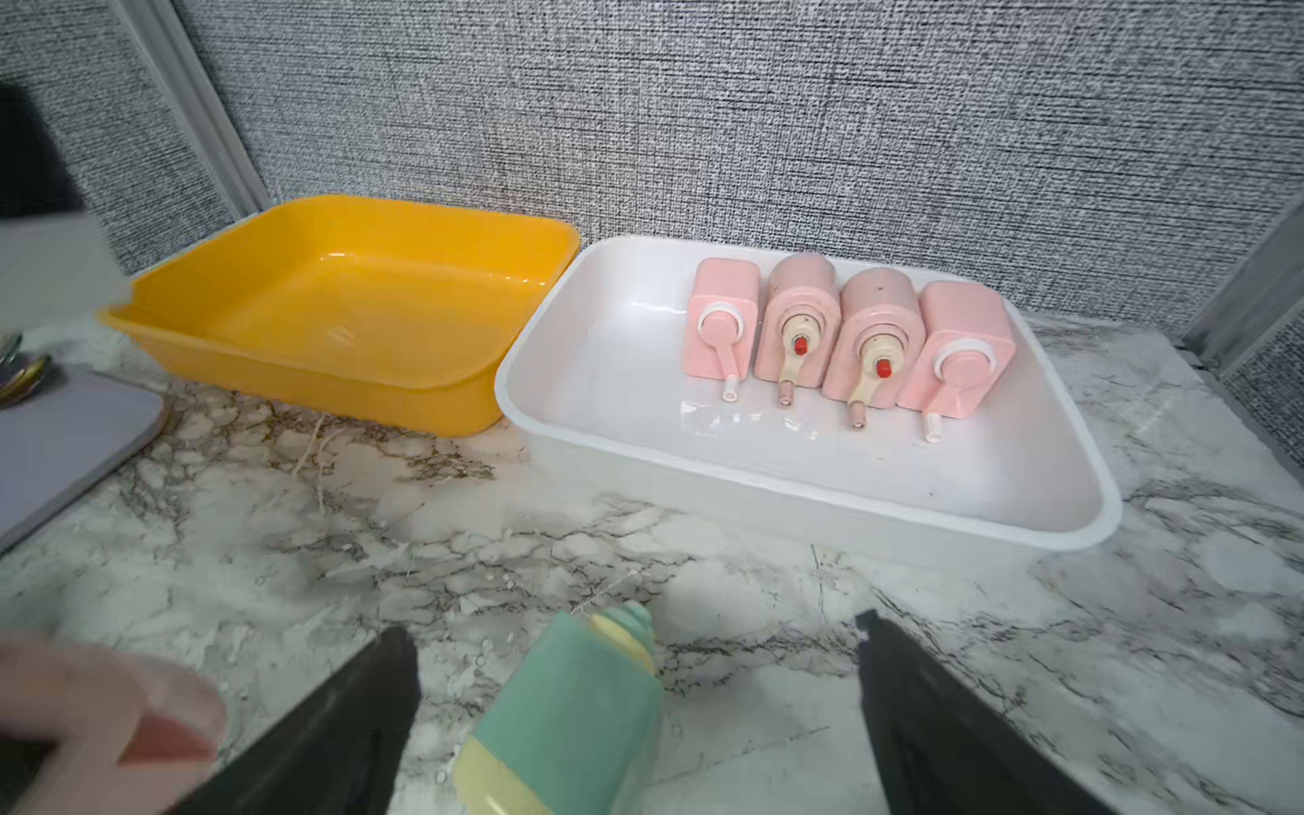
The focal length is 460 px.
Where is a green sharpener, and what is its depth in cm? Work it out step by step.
Location: (570, 712)
Endpoints: (509, 680), (636, 766)
Apparent span = sqrt((636 - 509)^2 + (766 - 680)^2) = 153 px
Actual span ≈ 5.3 cm
Depth = focal length * actual span / apparent span = 460 * 5.3 / 153 = 15.9 cm
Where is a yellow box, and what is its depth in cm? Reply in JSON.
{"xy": [318, 396], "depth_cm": 34.4}
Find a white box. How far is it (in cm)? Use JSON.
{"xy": [845, 526], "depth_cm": 25.9}
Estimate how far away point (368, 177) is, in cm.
64.1
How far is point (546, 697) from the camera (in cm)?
16.6
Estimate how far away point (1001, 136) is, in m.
0.428
